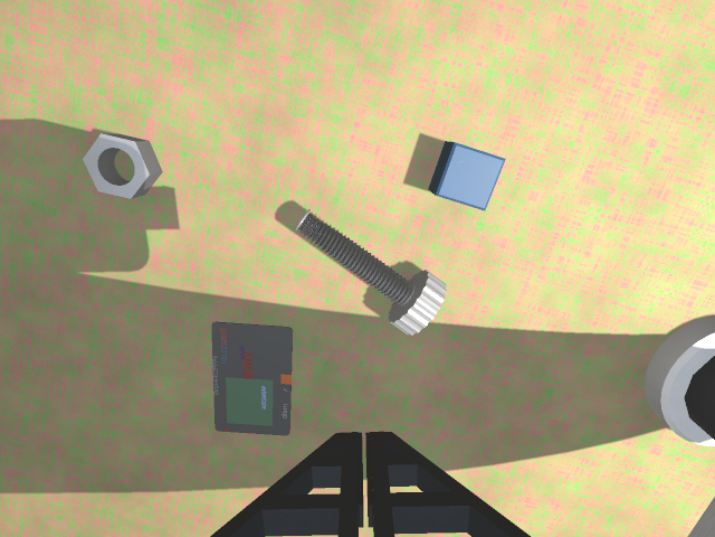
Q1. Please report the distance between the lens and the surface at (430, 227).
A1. ~26.5 cm

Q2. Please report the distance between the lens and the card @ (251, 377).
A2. ~29.7 cm

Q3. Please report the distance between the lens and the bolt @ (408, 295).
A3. ~25.0 cm

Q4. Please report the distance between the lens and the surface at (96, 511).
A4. ~33.5 cm

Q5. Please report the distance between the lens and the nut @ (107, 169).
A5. ~24.8 cm

